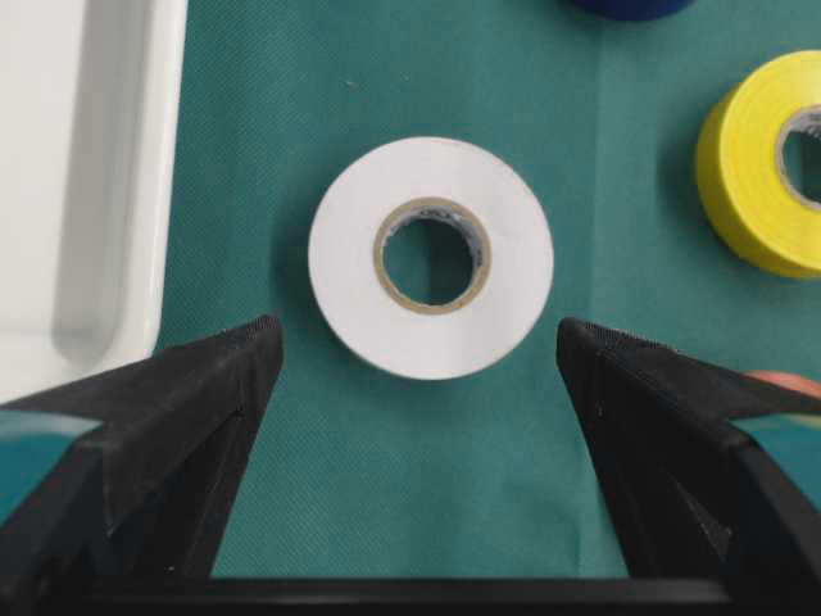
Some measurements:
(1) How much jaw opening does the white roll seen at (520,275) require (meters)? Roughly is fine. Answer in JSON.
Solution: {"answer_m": 0.08}
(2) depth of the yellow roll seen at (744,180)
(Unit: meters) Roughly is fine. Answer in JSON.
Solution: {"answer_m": 0.27}
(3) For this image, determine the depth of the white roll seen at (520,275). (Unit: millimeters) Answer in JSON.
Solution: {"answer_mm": 255}
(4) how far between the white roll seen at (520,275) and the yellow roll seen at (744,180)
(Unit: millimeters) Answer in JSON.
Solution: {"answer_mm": 82}
